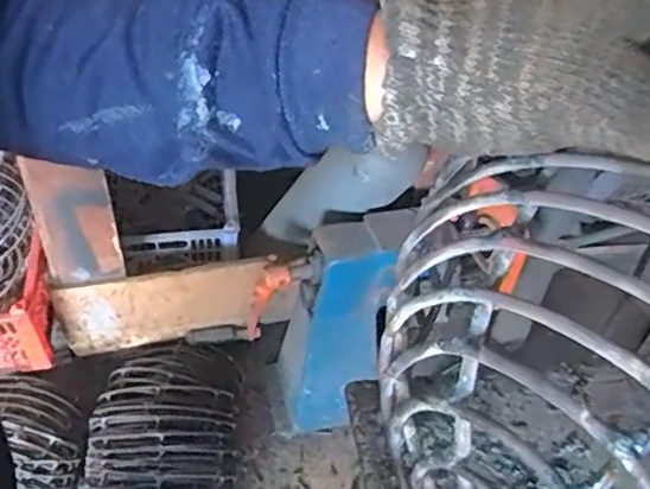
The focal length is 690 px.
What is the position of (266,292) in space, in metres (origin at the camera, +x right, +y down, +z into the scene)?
(-0.101, 0.082, 1.189)

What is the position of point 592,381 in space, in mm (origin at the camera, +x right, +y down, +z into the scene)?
(145, 74, 375)

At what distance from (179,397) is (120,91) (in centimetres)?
101.2

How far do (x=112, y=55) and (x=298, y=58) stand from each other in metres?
0.076

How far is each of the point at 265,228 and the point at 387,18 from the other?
114.3cm

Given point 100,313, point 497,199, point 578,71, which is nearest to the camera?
point 578,71

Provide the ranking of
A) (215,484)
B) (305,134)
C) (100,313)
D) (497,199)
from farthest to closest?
(100,313), (215,484), (305,134), (497,199)

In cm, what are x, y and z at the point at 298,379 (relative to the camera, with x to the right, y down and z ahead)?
(-5.2, 26.2, 135.1)

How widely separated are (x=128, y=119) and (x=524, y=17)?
0.163 meters

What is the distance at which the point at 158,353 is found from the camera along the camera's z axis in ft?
4.488

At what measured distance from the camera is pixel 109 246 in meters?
1.205

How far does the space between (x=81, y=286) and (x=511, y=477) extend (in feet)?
3.435

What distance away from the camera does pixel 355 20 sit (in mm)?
261

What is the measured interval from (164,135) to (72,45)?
5.0 centimetres

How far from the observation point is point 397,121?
25.8cm

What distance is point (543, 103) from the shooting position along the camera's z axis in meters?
0.232

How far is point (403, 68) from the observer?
0.815 ft

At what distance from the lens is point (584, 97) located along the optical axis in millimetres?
227

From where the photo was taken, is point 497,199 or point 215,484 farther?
point 215,484

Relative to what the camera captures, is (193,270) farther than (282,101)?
Yes

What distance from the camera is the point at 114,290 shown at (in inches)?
49.43

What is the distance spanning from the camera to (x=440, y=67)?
0.248 metres

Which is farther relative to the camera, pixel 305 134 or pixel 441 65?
pixel 305 134
